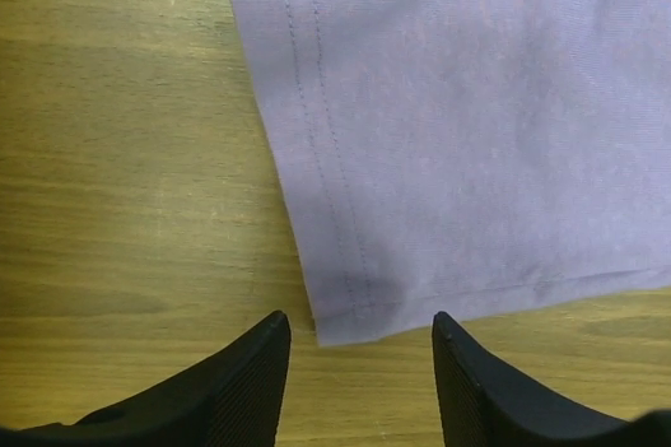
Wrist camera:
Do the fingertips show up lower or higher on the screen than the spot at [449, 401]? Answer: Higher.
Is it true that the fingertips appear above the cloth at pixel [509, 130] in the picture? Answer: No.
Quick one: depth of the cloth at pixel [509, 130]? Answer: 152 millimeters.
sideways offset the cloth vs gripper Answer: 46 millimeters to the right.
